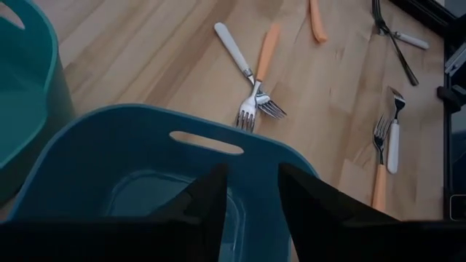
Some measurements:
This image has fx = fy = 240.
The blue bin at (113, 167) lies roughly 15.9 centimeters from the fingertips.
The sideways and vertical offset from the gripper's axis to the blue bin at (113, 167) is 12.0 centimeters left and 4.7 centimeters down.
